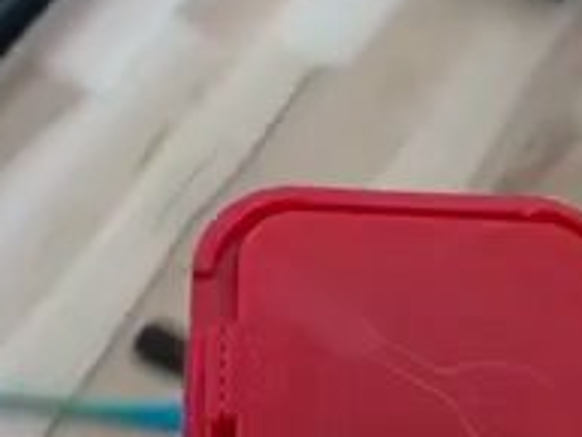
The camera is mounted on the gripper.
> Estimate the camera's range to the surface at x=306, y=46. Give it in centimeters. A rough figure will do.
46 cm.
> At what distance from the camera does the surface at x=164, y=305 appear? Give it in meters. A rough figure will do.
0.41 m.
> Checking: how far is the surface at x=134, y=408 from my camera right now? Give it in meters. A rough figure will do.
0.39 m.
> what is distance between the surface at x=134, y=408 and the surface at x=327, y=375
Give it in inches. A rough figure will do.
12 in.
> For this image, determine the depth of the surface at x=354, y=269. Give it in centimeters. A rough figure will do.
10 cm.
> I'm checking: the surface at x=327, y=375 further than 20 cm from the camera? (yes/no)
No.
